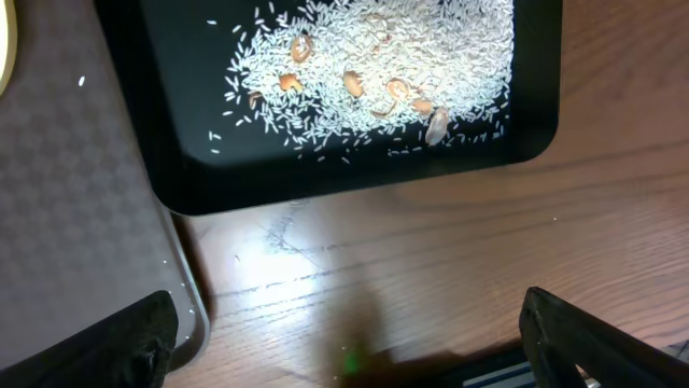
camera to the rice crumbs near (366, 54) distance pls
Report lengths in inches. 9.7 inches
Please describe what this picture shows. The picture shows a black tray holding scattered white rice and several brownish nut-like pieces, beside a grey textured tray on a wooden surface, with dark gripper fingers at the lower edge.
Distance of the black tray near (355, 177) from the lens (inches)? 10.4 inches
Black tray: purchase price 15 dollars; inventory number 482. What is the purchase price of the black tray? 15 dollars
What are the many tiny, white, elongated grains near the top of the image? Grains of rice
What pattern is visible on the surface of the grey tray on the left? The surface bears a repeating checkered or diamond-like pattern.
